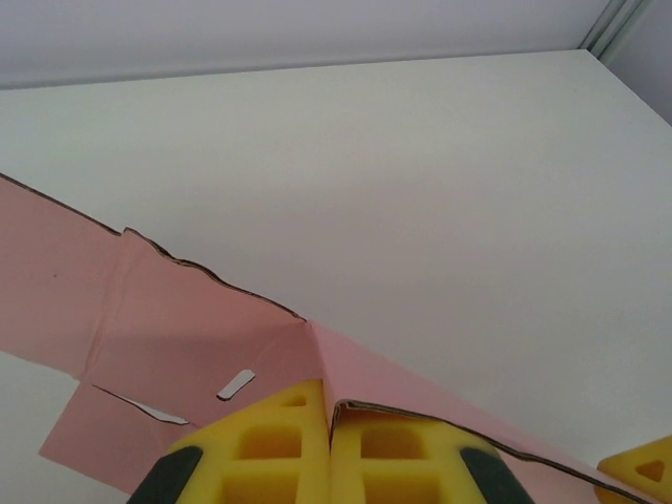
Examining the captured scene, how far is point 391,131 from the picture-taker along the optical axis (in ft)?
1.445

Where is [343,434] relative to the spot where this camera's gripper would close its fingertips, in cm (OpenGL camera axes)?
(0.0, 0.4, 2.5)

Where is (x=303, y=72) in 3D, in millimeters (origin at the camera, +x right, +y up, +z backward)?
(-32, 206, -471)

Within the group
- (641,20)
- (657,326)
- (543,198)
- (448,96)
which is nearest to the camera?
(657,326)

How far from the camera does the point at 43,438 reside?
9.27 inches

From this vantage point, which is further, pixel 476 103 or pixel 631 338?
pixel 476 103

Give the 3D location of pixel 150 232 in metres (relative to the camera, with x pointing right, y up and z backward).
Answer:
(-0.143, 0.015, -0.323)

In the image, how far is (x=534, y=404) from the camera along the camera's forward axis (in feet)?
0.977

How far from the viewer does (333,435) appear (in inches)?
2.67

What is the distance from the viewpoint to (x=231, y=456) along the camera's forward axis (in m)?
0.063

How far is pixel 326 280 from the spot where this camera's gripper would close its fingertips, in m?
0.233

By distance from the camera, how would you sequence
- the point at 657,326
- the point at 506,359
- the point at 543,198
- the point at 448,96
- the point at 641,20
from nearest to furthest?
the point at 506,359 < the point at 657,326 < the point at 543,198 < the point at 448,96 < the point at 641,20

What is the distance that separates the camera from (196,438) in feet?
0.218

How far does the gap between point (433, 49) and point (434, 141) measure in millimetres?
201

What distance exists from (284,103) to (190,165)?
0.130 meters

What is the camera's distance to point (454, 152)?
1.439ft

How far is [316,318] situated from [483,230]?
0.606ft

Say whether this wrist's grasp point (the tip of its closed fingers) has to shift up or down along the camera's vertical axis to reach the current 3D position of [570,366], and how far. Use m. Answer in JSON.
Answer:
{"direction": "down", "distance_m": 0.055}

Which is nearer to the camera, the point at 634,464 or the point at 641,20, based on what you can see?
the point at 634,464

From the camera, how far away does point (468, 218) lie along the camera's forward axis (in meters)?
0.389

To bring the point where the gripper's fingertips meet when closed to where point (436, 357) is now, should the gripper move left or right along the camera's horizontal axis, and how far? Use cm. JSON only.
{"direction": "right", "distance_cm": 7.5}

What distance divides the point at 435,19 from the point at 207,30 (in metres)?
0.287

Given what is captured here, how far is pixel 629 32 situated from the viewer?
609 millimetres

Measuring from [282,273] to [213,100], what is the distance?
214 mm

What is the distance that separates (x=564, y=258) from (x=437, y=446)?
1.232ft

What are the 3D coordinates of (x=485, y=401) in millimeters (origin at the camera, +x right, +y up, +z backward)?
(110, -107, -293)

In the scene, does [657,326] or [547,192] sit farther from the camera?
[547,192]
